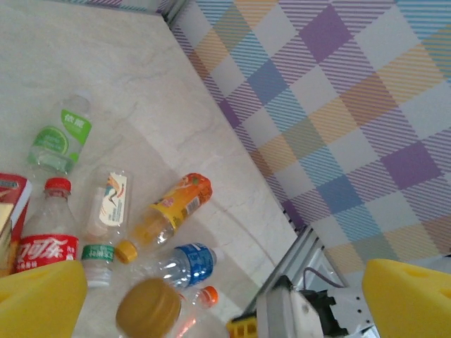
Operator: In photo terms, if a rope tied to the cap at x=125, y=251 is pulled rightwards, does the cap at x=125, y=251 move away from the centre or toward the centre?
Robot: Toward the centre
Operator: Someone behind the camera has a finger on the red-labelled bottle at x=49, y=241. Should I tell them to slide it right or left to reach the cap at x=125, y=251?
Robot: Right
